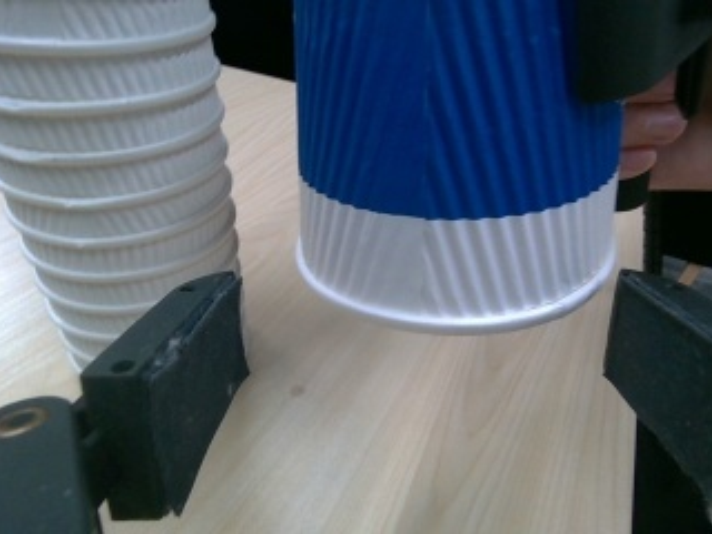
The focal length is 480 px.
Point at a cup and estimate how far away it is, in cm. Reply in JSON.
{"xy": [459, 150], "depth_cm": 8.4}
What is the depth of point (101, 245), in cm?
15.6
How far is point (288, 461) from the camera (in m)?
0.200
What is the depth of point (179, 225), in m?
0.166
